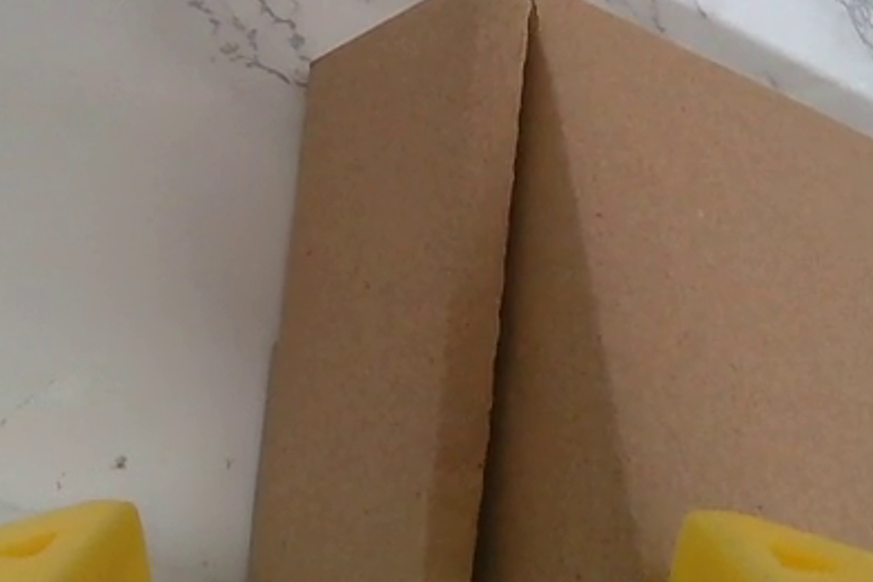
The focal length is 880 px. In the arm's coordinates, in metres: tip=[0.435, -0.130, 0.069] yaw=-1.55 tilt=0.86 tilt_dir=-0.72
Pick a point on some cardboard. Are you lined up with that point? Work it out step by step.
Cardboard: pixel (379, 382)
Spot straight below the gripper: (197, 482)
Error right in the image ≈ 0.012 m
Error up in the image ≈ 0.018 m
Image right, in the arm's axes = (cos(yaw), sin(yaw)) = (cos(-1.55), sin(-1.55)) = (0.021, -1.000)
Image up, in the arm's axes = (-sin(yaw), cos(yaw)) = (1.000, 0.021)
Move = error right × image right + error up × image up = 0.012 × (0.021, -1.000) + 0.018 × (1.000, 0.021) = (0.018, -0.012) m
Target = tip + move = (0.435, -0.130) + (0.018, -0.012) = (0.453, -0.142) m
Length of the move = √(0.018² + (-0.012)²) = 0.022 m
Lined up (within 0.02 m)? 0.022 ≥ 0.02, so no
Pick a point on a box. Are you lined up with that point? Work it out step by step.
Box: pixel (771, 317)
Spot straight below the gripper: (197, 482)
Error right in the image ≈ 0.064 m
Error up in the image ≈ 0.028 m
Image right, in the arm's axes = (cos(yaw), sin(yaw)) = (cos(-1.55), sin(-1.55)) = (0.021, -1.000)
Image up, in the arm's axes = (-sin(yaw), cos(yaw)) = (1.000, 0.021)
Move = error right × image right + error up × image up = 0.064 × (0.021, -1.000) + 0.028 × (1.000, 0.021) = (0.029, -0.063) m
Target = tip + move = (0.435, -0.130) + (0.029, -0.063) = (0.464, -0.193) m
Length of the move = √(0.029² + (-0.063)²) = 0.069 m
Lined up (within 0.02 m)? 0.069 ≥ 0.02, so no
